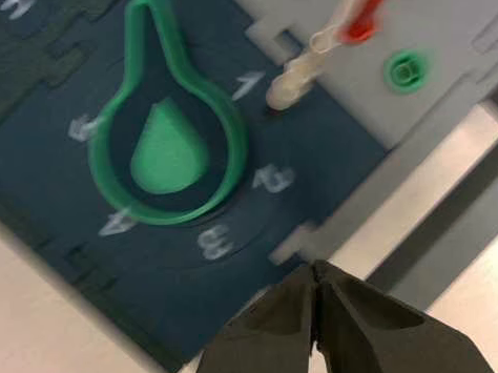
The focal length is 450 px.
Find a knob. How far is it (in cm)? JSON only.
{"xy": [166, 153], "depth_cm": 13.9}
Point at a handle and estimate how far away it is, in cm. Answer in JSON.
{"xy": [436, 181], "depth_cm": 22.6}
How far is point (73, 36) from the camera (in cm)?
13.5
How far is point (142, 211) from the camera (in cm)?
14.1
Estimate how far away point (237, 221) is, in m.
0.144
